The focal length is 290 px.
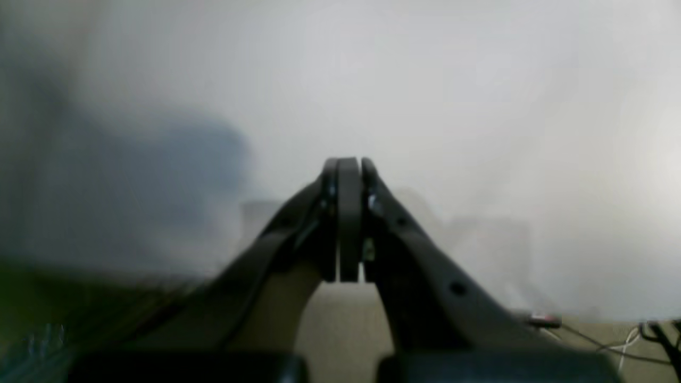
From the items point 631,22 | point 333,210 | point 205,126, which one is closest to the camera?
point 333,210

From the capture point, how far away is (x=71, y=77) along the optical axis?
0.708 feet

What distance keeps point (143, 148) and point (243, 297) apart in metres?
0.208

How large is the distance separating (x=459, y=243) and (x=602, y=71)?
0.121 m

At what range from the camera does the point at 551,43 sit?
0.153m

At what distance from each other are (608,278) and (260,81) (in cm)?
24.6

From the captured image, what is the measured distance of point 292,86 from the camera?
0.606 feet

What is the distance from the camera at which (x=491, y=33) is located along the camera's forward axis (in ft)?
0.518

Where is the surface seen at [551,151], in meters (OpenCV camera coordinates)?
(0.116, -0.024, 0.163)

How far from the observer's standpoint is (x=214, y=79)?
0.635 feet

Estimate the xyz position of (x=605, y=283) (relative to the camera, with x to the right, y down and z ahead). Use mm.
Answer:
(156, 54, 171)

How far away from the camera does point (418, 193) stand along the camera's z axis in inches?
7.19

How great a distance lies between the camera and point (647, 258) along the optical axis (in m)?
0.164

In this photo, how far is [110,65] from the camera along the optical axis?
207 millimetres

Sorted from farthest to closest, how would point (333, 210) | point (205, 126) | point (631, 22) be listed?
point (205, 126) > point (631, 22) > point (333, 210)

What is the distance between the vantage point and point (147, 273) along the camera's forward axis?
23.3 centimetres

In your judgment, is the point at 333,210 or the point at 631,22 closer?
the point at 333,210

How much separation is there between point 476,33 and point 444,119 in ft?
0.159

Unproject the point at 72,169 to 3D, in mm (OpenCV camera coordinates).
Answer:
(-221, -20, 229)

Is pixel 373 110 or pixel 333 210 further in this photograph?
pixel 373 110

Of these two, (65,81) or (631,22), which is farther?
(65,81)

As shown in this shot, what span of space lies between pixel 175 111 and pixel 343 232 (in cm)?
17.6

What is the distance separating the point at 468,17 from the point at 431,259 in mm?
151
